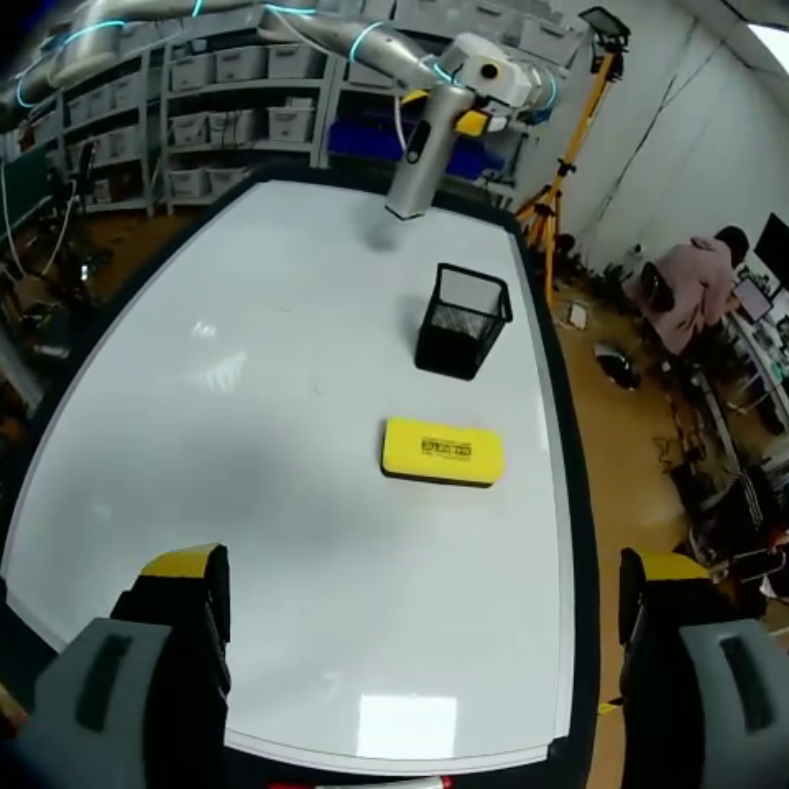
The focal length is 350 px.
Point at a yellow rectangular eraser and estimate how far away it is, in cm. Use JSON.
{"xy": [421, 451], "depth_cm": 29.8}
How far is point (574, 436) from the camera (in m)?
0.388
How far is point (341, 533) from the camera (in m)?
0.264
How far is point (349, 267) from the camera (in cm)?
47.1
